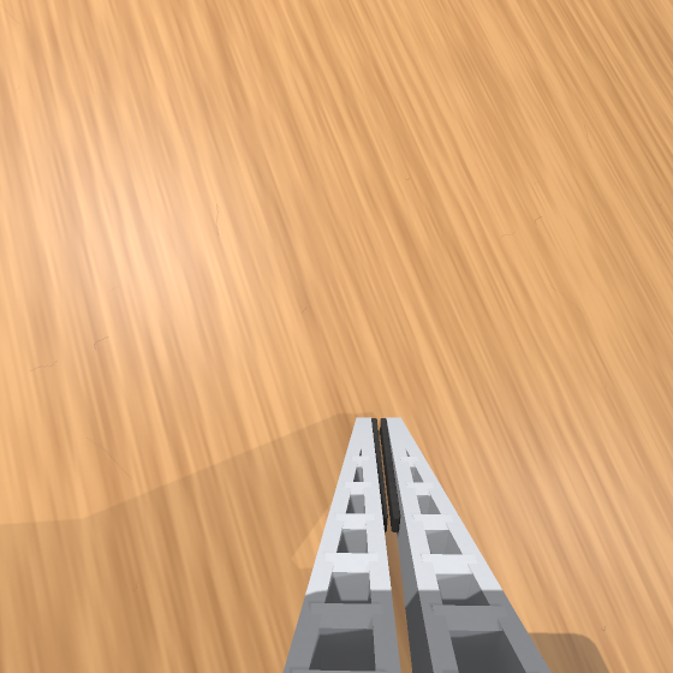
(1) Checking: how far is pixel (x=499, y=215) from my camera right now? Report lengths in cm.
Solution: ~14.4 centimeters.
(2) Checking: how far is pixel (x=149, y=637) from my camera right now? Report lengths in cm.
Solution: ~9.5 centimeters.
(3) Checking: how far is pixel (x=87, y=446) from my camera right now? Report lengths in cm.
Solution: ~10.3 centimeters.
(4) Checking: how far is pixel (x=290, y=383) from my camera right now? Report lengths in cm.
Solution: ~11.6 centimeters.
